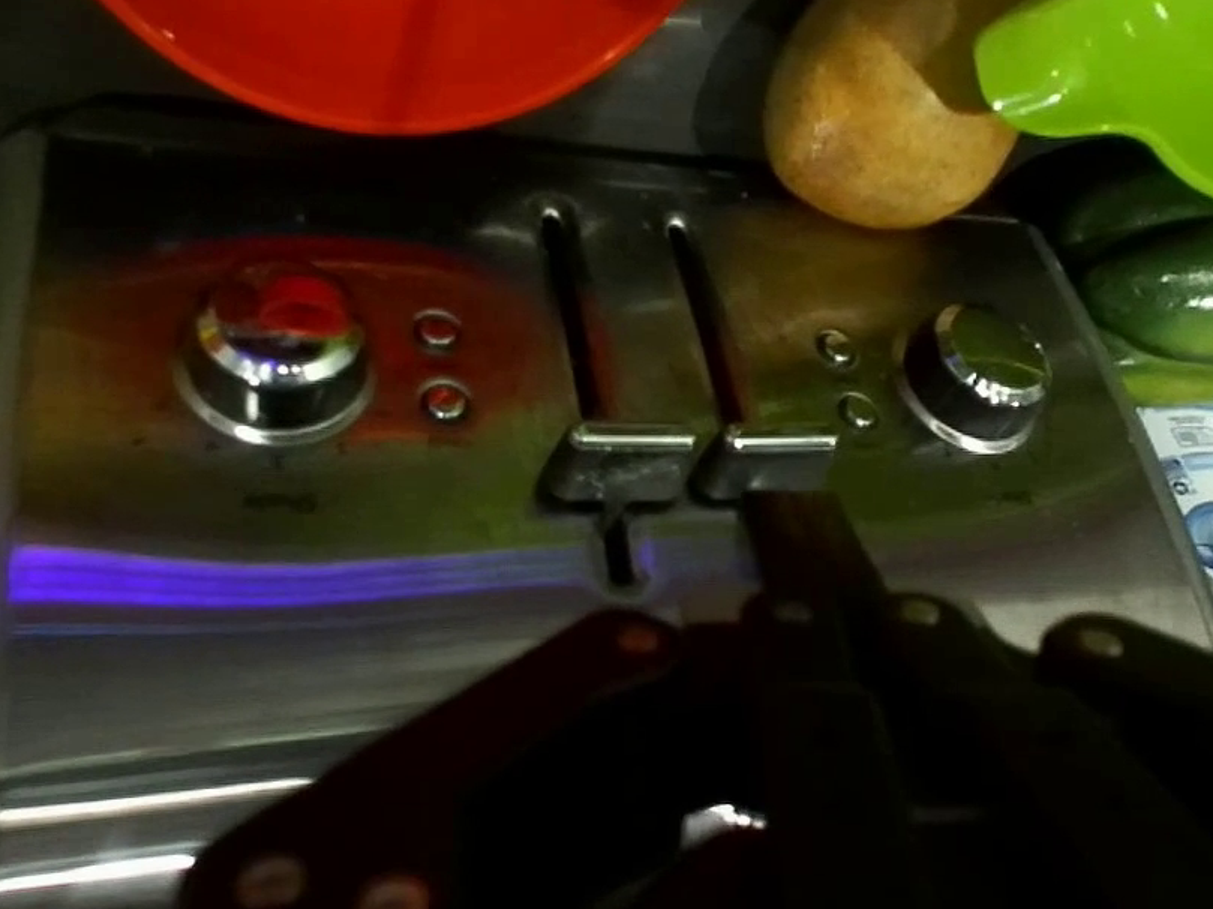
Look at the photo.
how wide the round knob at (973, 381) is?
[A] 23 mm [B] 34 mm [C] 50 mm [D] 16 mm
[B]
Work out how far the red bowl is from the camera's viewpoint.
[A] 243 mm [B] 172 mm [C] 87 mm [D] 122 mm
[A]
